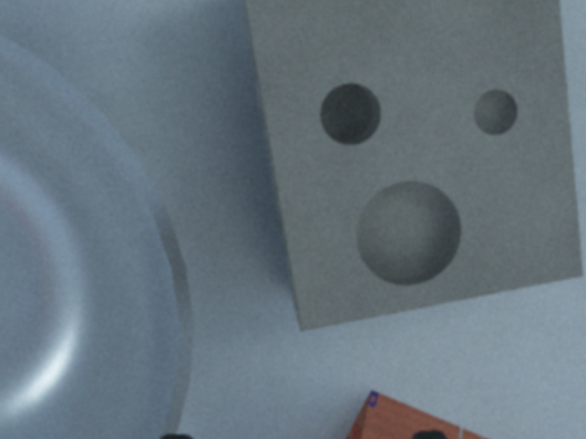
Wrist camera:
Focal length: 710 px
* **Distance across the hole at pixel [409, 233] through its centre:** 0.025 metres
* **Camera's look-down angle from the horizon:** 77 degrees
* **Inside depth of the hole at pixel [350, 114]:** 0.010 metres
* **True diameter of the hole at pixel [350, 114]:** 0.014 metres
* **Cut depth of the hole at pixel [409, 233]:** 0.006 metres
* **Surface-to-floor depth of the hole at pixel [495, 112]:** 0.004 metres
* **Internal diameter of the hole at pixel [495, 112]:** 0.011 metres
